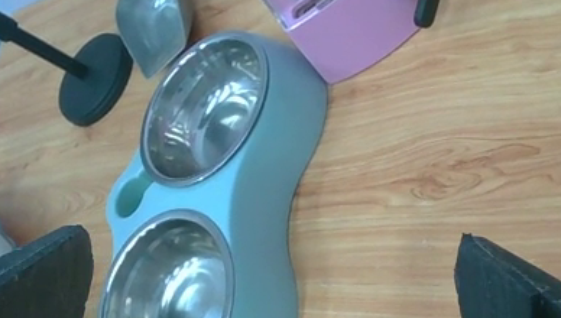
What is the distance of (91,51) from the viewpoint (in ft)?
2.298

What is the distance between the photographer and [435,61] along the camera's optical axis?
431 mm

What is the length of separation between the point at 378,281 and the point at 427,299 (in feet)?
0.119

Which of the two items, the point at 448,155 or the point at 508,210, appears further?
the point at 448,155

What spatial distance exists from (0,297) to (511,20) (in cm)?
37.8

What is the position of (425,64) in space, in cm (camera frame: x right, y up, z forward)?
(10.2, 6.6, 43.4)

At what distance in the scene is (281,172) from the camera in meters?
0.449

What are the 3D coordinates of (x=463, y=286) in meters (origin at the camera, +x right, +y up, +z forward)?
(0.042, -0.029, 0.141)

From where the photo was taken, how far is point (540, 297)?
9.8 cm

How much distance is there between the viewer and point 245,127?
17.56 inches

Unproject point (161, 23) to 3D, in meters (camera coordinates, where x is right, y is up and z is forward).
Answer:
(-0.116, 0.132, 0.612)

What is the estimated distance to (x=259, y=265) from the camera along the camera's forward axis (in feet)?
1.351

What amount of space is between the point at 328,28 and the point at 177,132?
156mm

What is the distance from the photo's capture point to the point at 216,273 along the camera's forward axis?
0.460m

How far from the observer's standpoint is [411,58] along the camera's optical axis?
0.445 metres

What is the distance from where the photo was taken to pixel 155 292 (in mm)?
478

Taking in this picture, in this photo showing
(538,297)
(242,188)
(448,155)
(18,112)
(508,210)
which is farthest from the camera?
(18,112)

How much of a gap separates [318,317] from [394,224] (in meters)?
0.079

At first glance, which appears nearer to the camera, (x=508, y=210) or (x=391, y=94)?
(x=508, y=210)

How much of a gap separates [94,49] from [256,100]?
1.066 ft

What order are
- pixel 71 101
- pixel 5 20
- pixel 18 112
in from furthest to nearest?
pixel 18 112 → pixel 71 101 → pixel 5 20

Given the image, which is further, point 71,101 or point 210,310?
point 71,101
